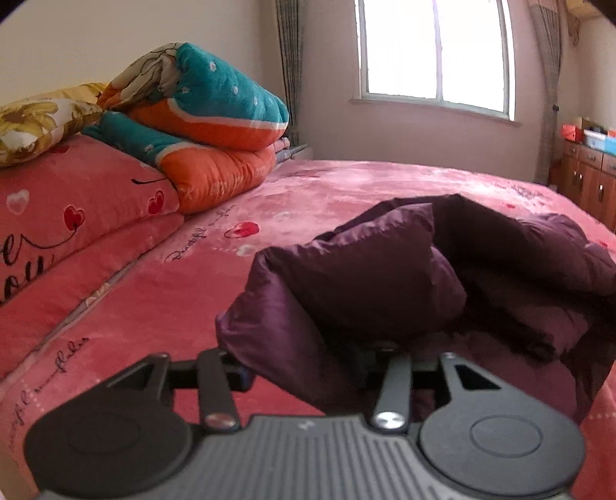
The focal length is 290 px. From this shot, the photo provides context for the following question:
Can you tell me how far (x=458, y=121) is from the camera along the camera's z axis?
182.1 centimetres

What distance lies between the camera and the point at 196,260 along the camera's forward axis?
586 millimetres

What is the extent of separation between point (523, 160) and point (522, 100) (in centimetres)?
52.2

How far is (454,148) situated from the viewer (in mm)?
1930

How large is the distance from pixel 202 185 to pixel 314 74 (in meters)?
1.928

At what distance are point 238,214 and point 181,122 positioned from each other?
306 millimetres

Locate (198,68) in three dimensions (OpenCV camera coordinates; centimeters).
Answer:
(-25.3, -47.5, 51.6)

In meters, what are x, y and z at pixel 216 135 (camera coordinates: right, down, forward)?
(-0.237, -0.356, 0.674)

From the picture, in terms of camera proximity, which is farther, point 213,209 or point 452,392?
point 213,209

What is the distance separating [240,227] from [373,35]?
7.183 ft

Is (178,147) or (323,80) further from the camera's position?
(323,80)

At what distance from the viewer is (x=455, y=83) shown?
1727mm

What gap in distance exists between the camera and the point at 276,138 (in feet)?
2.911

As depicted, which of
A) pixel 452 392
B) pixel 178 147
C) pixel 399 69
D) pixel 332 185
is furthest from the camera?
pixel 399 69

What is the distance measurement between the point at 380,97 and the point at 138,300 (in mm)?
2236

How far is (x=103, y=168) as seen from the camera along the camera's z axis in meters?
0.436

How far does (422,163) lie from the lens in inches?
81.20

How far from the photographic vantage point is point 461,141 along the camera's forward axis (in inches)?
74.14

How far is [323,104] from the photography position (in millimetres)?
2056

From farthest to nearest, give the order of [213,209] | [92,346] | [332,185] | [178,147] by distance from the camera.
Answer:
[332,185], [213,209], [178,147], [92,346]

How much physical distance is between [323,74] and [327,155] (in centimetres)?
70.9

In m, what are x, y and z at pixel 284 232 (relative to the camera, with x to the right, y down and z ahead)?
(-0.050, -0.088, 0.668)

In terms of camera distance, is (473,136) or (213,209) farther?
(473,136)
